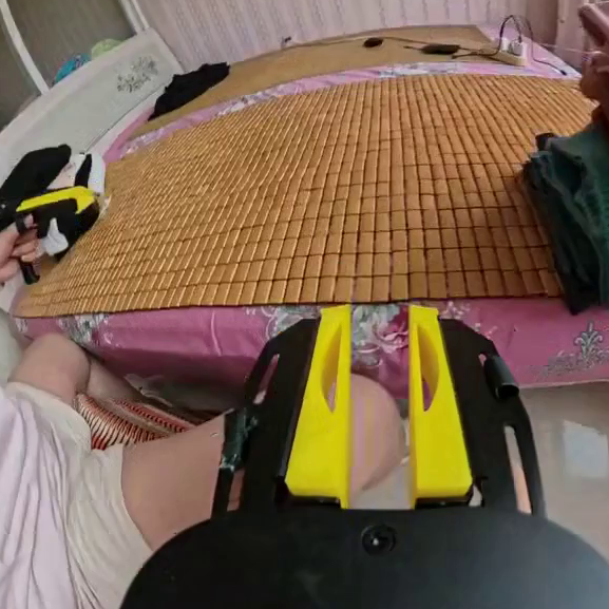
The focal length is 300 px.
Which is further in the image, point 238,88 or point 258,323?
point 238,88

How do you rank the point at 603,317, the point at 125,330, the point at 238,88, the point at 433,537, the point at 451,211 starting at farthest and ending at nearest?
the point at 238,88, the point at 125,330, the point at 451,211, the point at 603,317, the point at 433,537

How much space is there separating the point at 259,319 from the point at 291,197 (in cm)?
26.0

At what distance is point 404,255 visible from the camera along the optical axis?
408 millimetres

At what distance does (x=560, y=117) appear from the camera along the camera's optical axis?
0.469 metres

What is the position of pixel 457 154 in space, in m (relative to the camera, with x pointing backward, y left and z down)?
(-0.488, -0.286, -0.303)

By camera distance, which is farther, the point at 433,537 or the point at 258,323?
the point at 258,323

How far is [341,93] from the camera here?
81.3 centimetres

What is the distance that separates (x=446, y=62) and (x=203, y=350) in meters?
1.208

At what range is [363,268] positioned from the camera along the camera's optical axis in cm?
42.1

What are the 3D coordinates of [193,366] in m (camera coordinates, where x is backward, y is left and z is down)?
(-0.528, 0.206, 0.110)

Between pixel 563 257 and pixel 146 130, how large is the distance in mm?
1904

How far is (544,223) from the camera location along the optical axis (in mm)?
346

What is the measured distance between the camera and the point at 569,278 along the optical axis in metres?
0.269

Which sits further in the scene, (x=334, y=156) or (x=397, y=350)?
(x=334, y=156)

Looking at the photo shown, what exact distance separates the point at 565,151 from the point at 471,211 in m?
0.182

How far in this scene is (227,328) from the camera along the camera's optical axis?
1.519 ft

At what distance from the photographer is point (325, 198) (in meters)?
0.530

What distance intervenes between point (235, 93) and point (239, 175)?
84.3 centimetres

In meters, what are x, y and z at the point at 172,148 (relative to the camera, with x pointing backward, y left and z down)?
(-1.013, 0.528, -0.576)

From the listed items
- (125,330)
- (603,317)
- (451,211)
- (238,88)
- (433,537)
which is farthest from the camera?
(238,88)

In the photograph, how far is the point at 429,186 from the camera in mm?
464

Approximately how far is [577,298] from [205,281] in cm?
57.0
